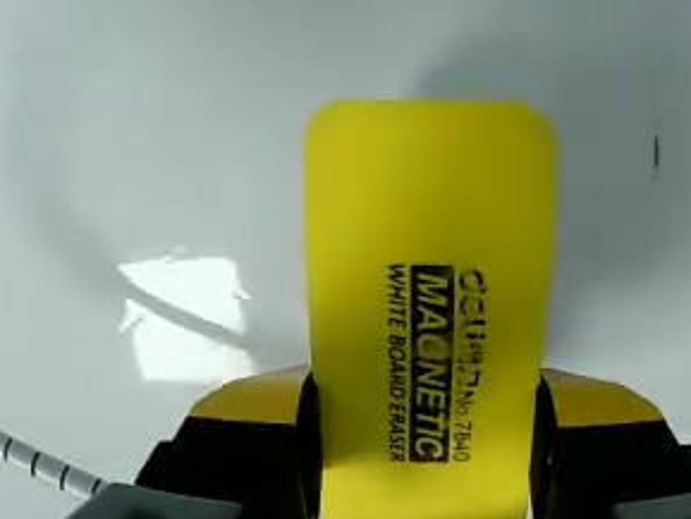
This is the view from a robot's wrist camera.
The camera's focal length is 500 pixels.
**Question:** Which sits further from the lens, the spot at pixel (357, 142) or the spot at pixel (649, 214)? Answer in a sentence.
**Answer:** The spot at pixel (649, 214), it's more distant.

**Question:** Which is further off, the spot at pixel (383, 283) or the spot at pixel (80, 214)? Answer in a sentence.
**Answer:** The more distant is the spot at pixel (80, 214).

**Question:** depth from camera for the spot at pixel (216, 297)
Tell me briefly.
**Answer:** Close to 18 cm.

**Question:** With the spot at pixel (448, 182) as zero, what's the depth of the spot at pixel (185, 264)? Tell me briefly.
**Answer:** Approximately 8 cm.

